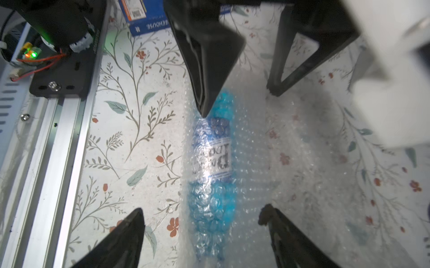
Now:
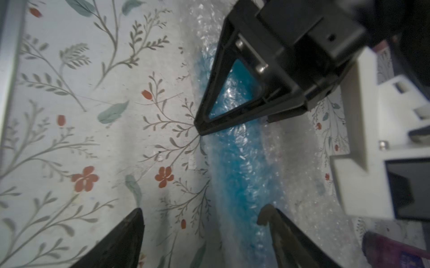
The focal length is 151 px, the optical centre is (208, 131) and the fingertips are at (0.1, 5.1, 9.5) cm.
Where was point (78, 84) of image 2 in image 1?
[115, 160]
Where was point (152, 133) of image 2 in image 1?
[164, 189]
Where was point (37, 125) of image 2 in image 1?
[92, 192]
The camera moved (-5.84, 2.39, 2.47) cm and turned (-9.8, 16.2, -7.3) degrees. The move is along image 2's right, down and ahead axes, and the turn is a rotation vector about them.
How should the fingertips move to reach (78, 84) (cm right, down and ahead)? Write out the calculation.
Match in image 1: (115, 160)
Lens distortion: small
Corrected for the turn = (115, 160) rotated by (9.8, -16.2, 7.3) degrees = (41, 120)
Parallax in x = 41 − 78 = -37 px
Pixels from centre = 41 − 208 = -167 px
Depth = (focal length × move right − pixels from centre × move ahead) / parallax = (151 × (-5.84) − (-167) × 2.47) / (-37) = (-881.84 − (-412.49)) / (-37) = -469.35 / (-37) = 12.7 cm
Right of the camera ≈ -11.0 cm
Down from the camera ≈ -3.7 cm
Offset = (right, down, depth) − fingertips = (-11.0, -3.7, 12.7) − (0.1, 5.1, 9.5) = (-11.1, -8.8, 3.2) cm
Is that point where the fingertips would close? no
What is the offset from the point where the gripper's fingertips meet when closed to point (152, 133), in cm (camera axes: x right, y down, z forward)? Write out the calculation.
Match in image 1: (164, 189)
Lens distortion: small
Corrected for the turn = (164, 189) rotated by (9.8, -16.2, 7.3) degrees = (109, 157)
Parallax in x = 109 − 152 = -43 px
Pixels from centre = 109 − 208 = -99 px
Depth = (focal length × move right − pixels from centre × move ahead) / parallax = (151 × (-5.84) − (-99) × 2.47) / (-43) = (-881.84 − (-244.53)) / (-43) = -637.31 / (-43) = 14.8 cm
Right of the camera = (x − centre x) × depth / focal length = (152 − 208) × 14.8 / 151 = -5.5 cm
Down from the camera = (y − centre y) × depth / focal length = (133 − 131) × 14.8 / 151 = 0.2 cm
Offset = (right, down, depth) − fingertips = (-5.5, 0.2, 14.8) − (0.1, 5.1, 9.5) = (-5.6, -4.9, 5.3) cm
Is that point where the fingertips would close? no
